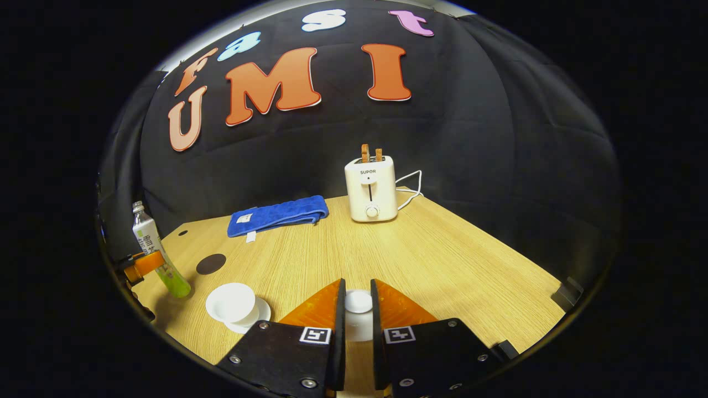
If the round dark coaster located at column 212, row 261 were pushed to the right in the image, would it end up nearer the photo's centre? Yes
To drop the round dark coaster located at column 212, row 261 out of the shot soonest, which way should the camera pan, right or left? Right
